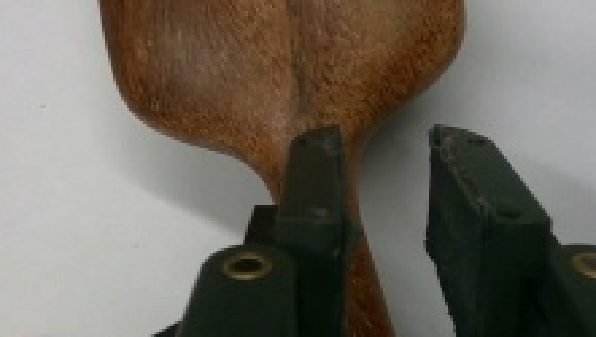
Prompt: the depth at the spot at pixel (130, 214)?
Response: About 6.2 inches

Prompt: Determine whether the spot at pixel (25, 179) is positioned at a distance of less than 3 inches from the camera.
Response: No

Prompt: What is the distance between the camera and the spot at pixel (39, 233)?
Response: About 6.3 inches

